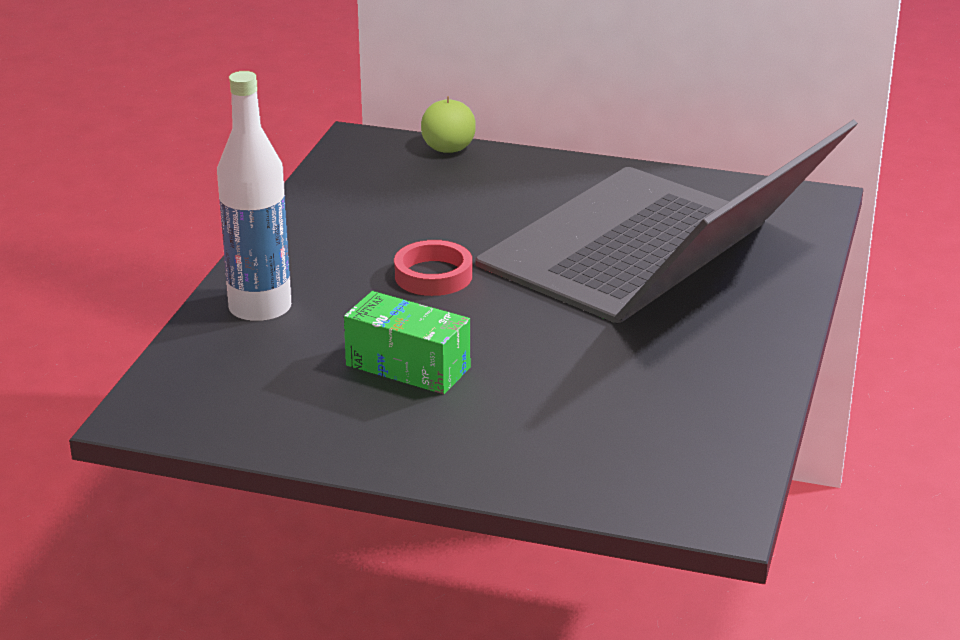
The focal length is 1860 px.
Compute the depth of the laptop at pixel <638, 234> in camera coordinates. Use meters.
2.4
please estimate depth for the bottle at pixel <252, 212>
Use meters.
2.1
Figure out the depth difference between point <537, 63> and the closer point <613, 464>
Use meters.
0.7
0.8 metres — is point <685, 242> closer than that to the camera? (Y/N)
N
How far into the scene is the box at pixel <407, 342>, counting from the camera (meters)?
2.1
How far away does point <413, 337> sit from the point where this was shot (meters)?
2.1
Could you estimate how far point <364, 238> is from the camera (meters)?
2.4
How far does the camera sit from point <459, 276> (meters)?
2.3
